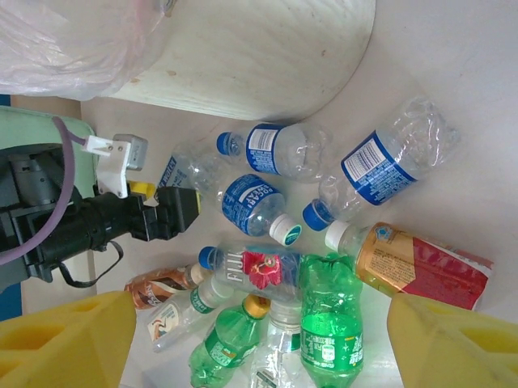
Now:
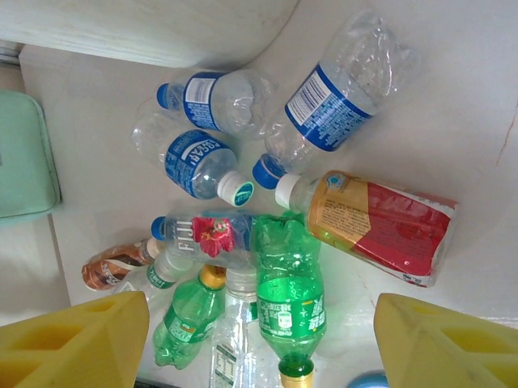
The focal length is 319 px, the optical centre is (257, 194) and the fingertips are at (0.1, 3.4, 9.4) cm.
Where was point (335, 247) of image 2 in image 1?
[379, 290]
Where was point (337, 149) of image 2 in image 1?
[382, 204]
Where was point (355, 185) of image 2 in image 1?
[402, 239]
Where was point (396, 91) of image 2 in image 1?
[441, 163]
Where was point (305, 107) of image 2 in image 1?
[361, 167]
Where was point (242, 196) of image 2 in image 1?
[291, 236]
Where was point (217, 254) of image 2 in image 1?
[265, 286]
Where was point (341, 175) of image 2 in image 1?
[389, 228]
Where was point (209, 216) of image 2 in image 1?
[259, 251]
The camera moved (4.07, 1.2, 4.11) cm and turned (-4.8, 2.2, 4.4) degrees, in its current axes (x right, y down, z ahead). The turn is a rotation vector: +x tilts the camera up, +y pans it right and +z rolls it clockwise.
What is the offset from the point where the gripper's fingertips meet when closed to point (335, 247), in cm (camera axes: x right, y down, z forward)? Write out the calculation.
In image 1: (379, 290)
Lens distortion: small
Without the rotation = (379, 290) rotated by (4.8, -2.2, -4.4) degrees = (369, 252)
Disparity in x = 369 - 335 = 34 px
Pixels from centre = 369 - 257 = 112 px
Depth = (focal length * move right - pixels from centre * move ahead) / disparity = (319 * 4.07 - 112 * 4.11) / 34 = (1298.33 - 460.32) / 34 = 838.01 / 34 = 24.6 cm
Right of the camera = (x - centre x) * depth / focal length = (335 - 257) * 24.6 / 319 = 6.0 cm
Down from the camera = (y - centre y) * depth / focal length = (247 - 194) * 24.6 / 319 = 4.1 cm
Offset = (right, down, depth) - fingertips = (6.0, 4.1, 24.6) - (0.1, 3.4, 9.4) = (5.9, 0.7, 15.2) cm
Between the fingers? no
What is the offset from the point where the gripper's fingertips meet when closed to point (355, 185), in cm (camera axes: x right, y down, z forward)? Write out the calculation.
In image 1: (402, 239)
Lens distortion: small
Without the rotation = (402, 239) rotated by (4.8, -2.2, -4.4) degrees = (388, 201)
Disparity in x = 388 - 355 = 33 px
Pixels from centre = 388 - 257 = 131 px
Depth = (focal length * move right - pixels from centre * move ahead) / disparity = (319 * 4.07 - 131 * 4.11) / 33 = (1298.33 - 538.41) / 33 = 759.92 / 33 = 23.0 cm
Right of the camera = (x - centre x) * depth / focal length = (355 - 257) * 23.0 / 319 = 7.1 cm
Down from the camera = (y - centre y) * depth / focal length = (185 - 194) * 23.0 / 319 = -0.6 cm
Offset = (right, down, depth) - fingertips = (7.1, -0.6, 23.0) - (0.1, 3.4, 9.4) = (7.0, -4.0, 13.6) cm
Between the fingers? no
